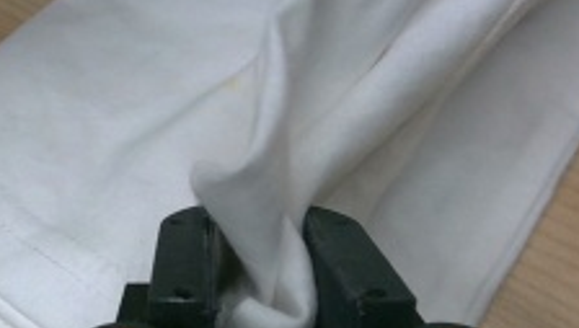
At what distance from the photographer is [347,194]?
0.419 ft

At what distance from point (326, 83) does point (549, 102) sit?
7.1 centimetres

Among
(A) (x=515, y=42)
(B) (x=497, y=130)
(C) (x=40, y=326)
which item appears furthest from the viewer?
(A) (x=515, y=42)

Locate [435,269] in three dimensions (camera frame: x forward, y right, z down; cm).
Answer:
(12.5, 3.1, 2.3)

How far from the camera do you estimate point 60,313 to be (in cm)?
10.4

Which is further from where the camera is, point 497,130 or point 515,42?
point 515,42

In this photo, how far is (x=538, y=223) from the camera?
0.146 meters

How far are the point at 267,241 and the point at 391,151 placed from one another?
0.177 ft

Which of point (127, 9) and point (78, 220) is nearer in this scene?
point (78, 220)

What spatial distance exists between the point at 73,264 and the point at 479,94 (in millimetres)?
115

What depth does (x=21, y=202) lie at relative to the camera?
0.453 ft

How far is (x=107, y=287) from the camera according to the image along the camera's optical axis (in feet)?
0.352

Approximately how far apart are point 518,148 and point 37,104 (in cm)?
13.4

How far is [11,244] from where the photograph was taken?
13.0cm

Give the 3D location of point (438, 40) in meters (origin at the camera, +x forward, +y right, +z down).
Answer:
(0.125, 0.030, -0.025)

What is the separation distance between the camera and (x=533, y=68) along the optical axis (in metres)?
0.170

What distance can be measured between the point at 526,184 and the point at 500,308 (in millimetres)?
35

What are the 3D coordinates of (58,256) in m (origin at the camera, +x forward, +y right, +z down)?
(0.118, -0.052, 0.021)

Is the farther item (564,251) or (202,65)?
(202,65)

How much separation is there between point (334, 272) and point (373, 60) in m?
0.066

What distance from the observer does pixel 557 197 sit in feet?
0.494

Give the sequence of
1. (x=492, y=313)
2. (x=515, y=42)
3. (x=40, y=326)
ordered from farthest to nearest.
(x=515, y=42), (x=492, y=313), (x=40, y=326)

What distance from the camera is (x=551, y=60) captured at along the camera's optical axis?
0.172 meters
